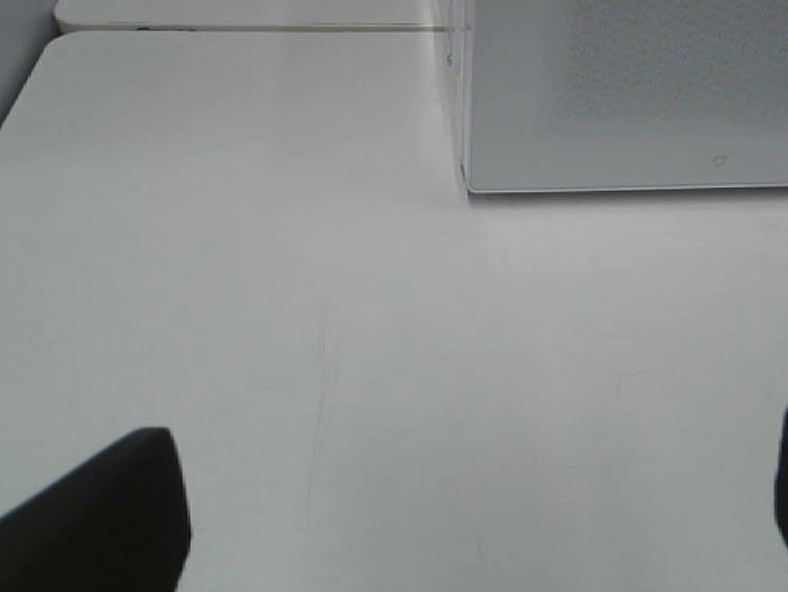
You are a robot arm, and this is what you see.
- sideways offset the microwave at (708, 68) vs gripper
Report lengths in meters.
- From here, 0.141 meters right.
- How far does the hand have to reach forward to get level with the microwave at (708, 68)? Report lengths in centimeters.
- 38.1 centimeters from the fingertips.
